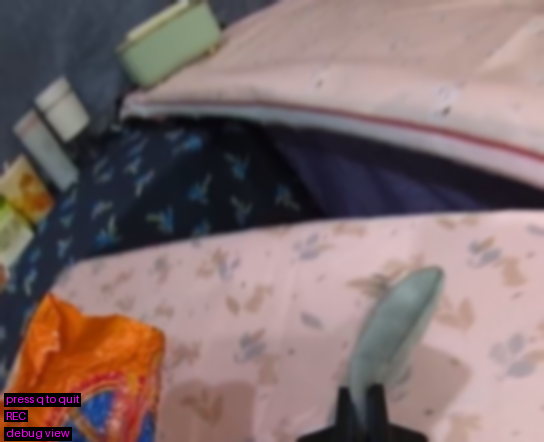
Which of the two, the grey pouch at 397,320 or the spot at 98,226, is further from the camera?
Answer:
the spot at 98,226
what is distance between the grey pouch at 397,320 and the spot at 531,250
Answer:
0.148 m
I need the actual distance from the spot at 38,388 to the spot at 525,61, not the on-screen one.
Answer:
0.445 m
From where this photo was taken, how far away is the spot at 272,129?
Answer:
0.696 m
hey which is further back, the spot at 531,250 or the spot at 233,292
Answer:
the spot at 233,292
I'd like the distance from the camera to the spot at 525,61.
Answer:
0.313 m
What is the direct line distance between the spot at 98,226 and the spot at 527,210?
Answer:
0.554 m
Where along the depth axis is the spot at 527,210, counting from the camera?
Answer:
0.261 m
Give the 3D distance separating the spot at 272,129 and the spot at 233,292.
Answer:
0.454 m
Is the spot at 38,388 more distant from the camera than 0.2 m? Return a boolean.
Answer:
false
